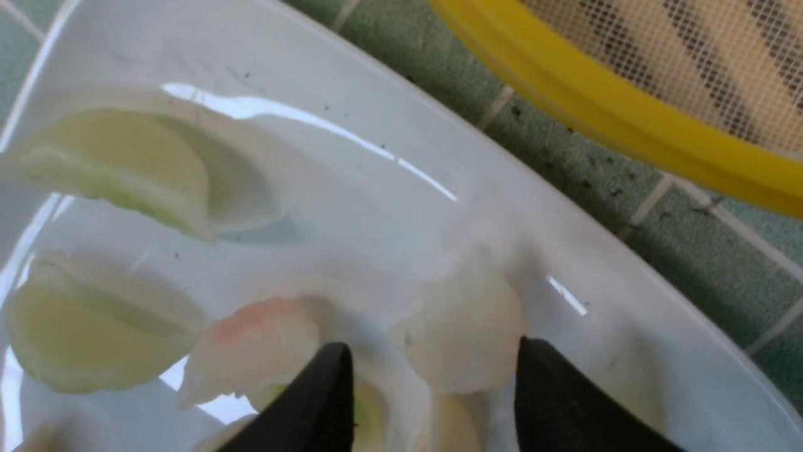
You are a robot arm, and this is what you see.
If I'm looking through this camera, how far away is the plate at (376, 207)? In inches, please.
about 6.3 inches
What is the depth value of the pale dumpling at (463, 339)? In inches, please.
about 6.4 inches
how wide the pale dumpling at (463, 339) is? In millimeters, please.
about 37 millimeters
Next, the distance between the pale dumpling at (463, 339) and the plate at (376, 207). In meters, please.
about 0.045 meters
